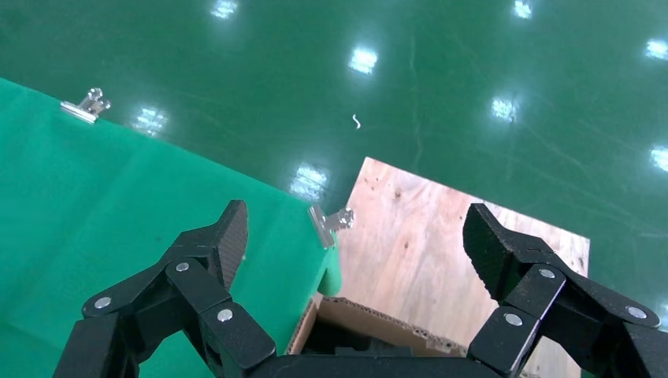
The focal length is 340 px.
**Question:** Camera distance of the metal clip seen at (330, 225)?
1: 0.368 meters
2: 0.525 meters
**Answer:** 2

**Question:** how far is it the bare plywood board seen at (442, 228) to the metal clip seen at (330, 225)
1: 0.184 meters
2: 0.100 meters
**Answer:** 1

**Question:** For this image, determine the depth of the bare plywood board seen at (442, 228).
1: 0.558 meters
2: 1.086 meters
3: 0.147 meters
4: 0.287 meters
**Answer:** 1

